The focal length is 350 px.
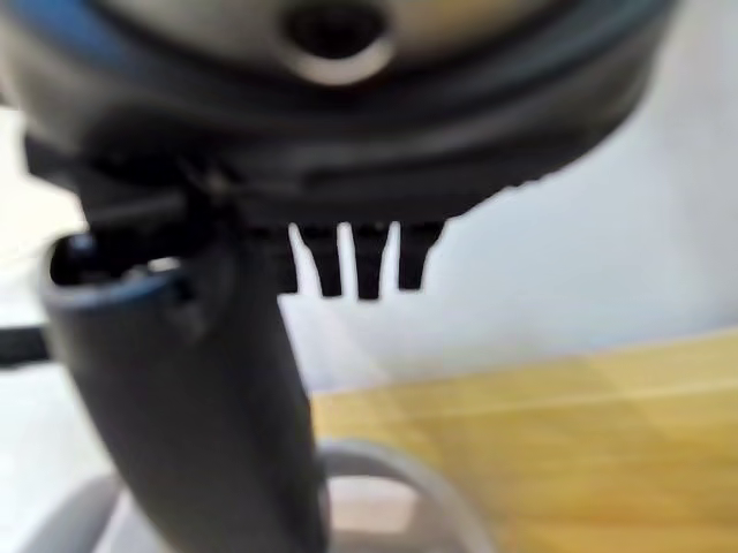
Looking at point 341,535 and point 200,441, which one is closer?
point 200,441

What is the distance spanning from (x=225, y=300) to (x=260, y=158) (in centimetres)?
2.4

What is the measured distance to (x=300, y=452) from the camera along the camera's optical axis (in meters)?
0.083

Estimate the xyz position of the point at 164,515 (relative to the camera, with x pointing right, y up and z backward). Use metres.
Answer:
(-0.043, -0.048, -0.072)

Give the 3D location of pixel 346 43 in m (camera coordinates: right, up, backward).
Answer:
(-0.003, 0.030, -0.042)

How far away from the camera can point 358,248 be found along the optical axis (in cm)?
11.9

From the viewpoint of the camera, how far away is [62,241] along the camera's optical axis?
61 millimetres

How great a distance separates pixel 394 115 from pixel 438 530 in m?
0.177

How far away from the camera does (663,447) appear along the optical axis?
0.463 feet

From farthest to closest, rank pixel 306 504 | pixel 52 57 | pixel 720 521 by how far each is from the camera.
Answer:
pixel 720 521
pixel 306 504
pixel 52 57

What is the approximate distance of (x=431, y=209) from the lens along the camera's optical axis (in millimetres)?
65

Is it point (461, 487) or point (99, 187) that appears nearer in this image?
point (99, 187)

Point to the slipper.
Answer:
[381,507]

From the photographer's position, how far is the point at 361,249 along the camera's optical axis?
11.9 cm

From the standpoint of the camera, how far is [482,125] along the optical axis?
0.047 meters

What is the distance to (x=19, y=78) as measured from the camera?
43 mm

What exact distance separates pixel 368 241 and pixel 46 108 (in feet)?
0.270

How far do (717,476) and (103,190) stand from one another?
21.4 cm
